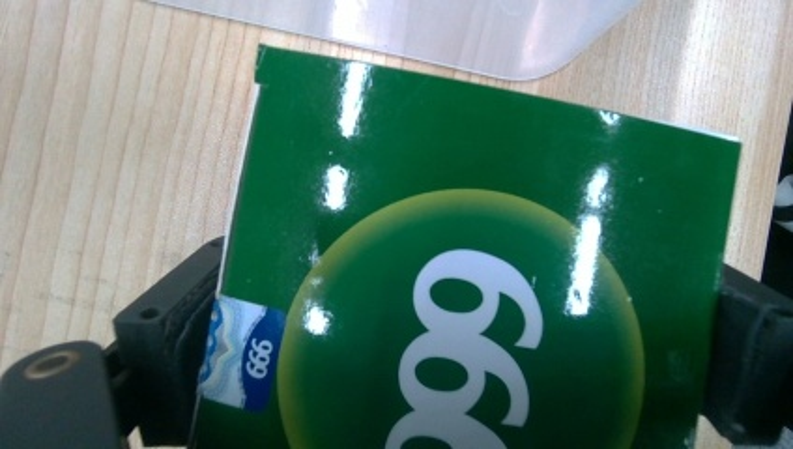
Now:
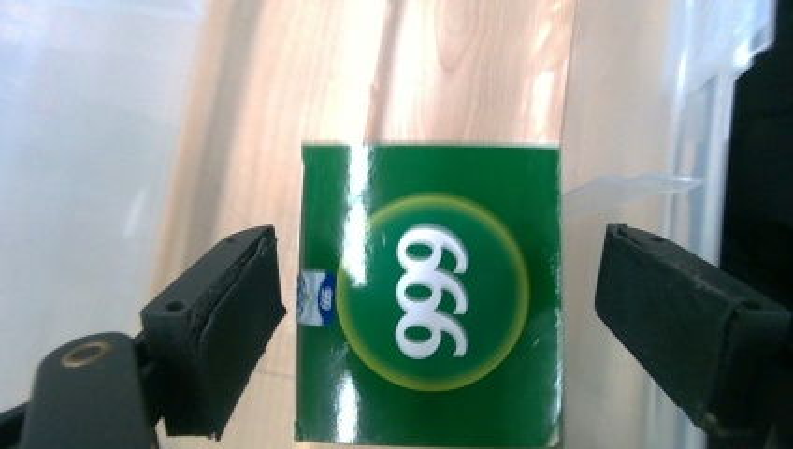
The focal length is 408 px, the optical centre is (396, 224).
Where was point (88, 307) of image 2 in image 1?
out of view
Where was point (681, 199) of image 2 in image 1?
out of view
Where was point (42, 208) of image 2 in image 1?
out of view
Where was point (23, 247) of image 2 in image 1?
out of view
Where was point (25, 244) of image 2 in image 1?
out of view
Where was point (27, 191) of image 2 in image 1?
out of view
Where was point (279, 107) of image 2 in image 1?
out of view
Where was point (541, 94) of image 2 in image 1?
out of view
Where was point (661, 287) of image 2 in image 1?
on the gripper
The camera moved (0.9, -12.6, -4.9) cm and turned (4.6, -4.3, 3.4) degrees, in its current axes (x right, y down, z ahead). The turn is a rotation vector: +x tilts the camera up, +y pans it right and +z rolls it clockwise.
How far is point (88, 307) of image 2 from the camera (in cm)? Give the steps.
In image 1: out of view, so can't triangulate
Depth ≈ 20.1 cm
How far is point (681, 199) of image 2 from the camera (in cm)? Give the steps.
In image 1: out of view, so can't triangulate
Depth ≈ 19.2 cm
